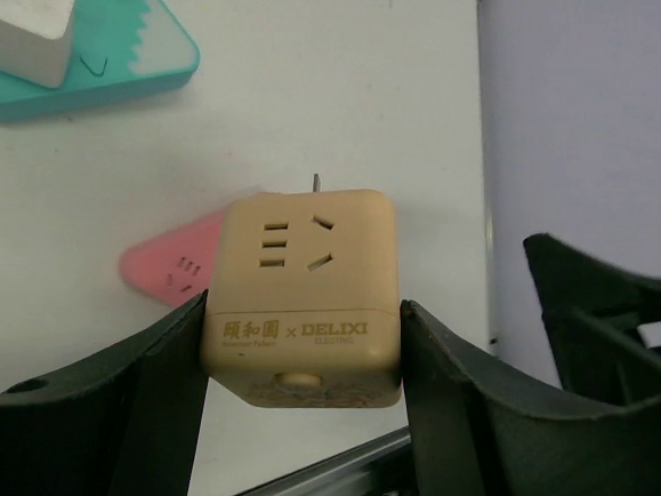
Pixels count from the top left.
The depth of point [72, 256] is 286 mm.
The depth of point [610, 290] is 254 mm.
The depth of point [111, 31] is 274 mm.
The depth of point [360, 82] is 512 mm.
